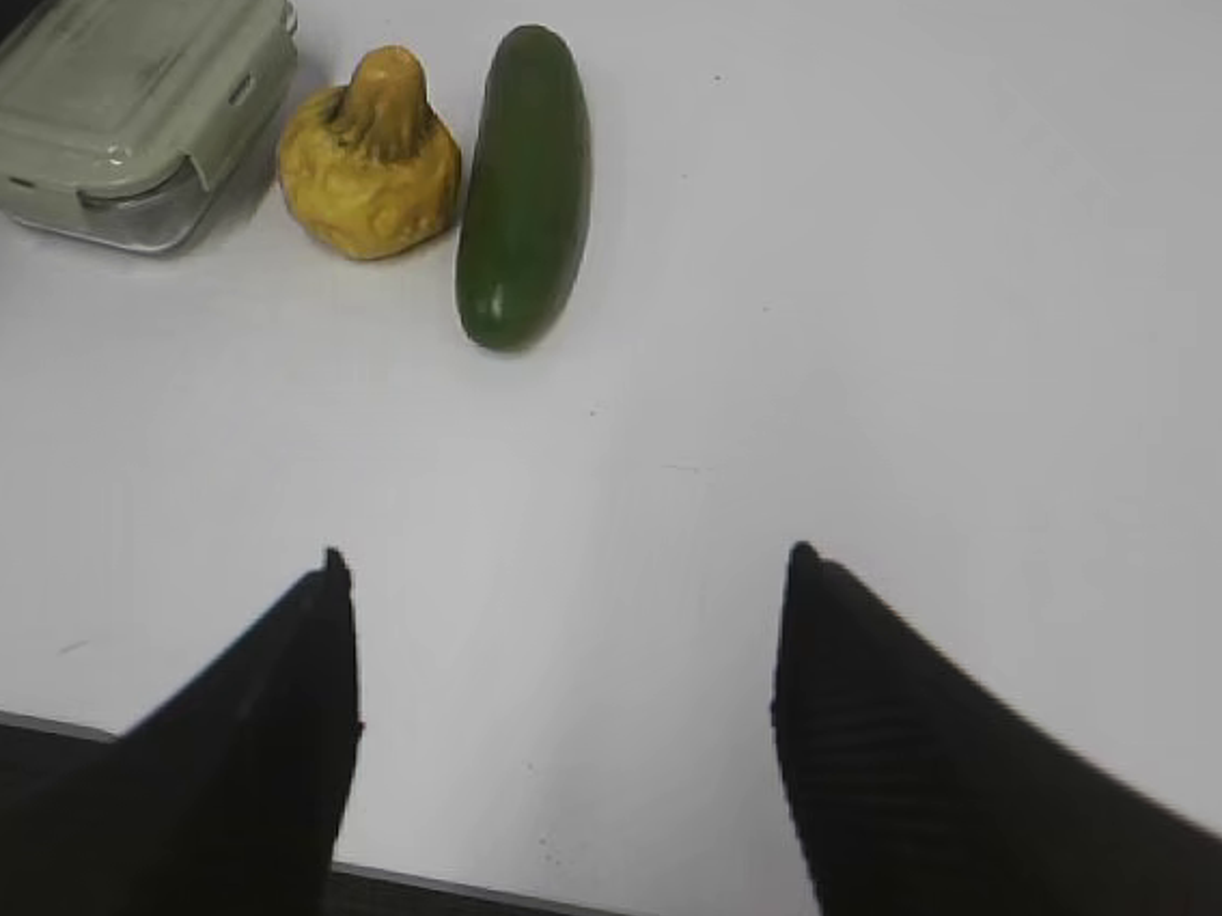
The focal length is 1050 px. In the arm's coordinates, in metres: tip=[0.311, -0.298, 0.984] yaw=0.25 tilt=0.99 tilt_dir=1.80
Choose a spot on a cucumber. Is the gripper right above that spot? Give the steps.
Cucumber: pixel (522, 236)
Going straight down, the gripper lands at: (534, 909)
Offset right in the image ≈ -0.005 m
Offset up in the image ≈ 0.229 m
Image right, in the arm's axes = (cos(yaw), sin(yaw)) = (cos(0.25), sin(0.25)) = (0.969, 0.247)
Image up, in the arm's axes = (-sin(yaw), cos(yaw)) = (-0.247, 0.969)
Move = offset right × image right + offset up × image up = -0.005 × (0.969, 0.247) + 0.229 × (-0.247, 0.969) = (-0.061, 0.221) m
New position = tip + move = (0.311, -0.298) + (-0.061, 0.221) = (0.250, -0.077) m
Distance to move = √((-0.061)² + 0.221²) = 0.229 m
Lined up (within 0.02 m)? 0.229 ≥ 0.02, so no
